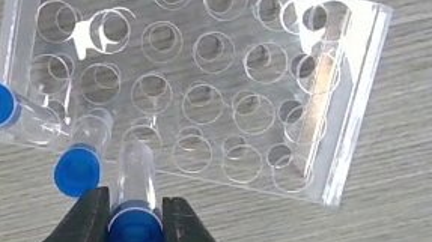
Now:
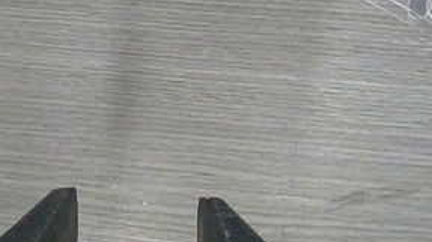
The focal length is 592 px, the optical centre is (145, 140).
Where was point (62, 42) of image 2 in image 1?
out of view
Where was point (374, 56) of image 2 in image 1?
[256, 219]
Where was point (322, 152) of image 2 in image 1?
out of view
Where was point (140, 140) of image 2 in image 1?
out of view
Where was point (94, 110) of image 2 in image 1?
out of view
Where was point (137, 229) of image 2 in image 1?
out of view
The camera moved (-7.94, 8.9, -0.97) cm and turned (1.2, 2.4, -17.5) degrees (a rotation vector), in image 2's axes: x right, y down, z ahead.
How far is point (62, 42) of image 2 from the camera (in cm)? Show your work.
Same point in image 1: out of view, so can't triangulate
Depth by eye ≈ 27.3 cm
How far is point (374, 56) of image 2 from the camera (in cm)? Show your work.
Same point in image 1: (256, 219)
Lens distortion: small
With the camera's turn undone = (256, 219) rotated by (-1.2, -2.4, 17.5) degrees = (201, 257)
Parallax in y = 257 - 56 = 201 px
Pixels from centre = 257 - 140 = 117 px
Depth = (focal length × move down - pixels from centre × move ahead) / parallax = (592 × 8.9 - 117 × (-0.97)) / 201 = (5268.8 - (-113.49)) / 201 = 5382.29 / 201 = 26.8 cm
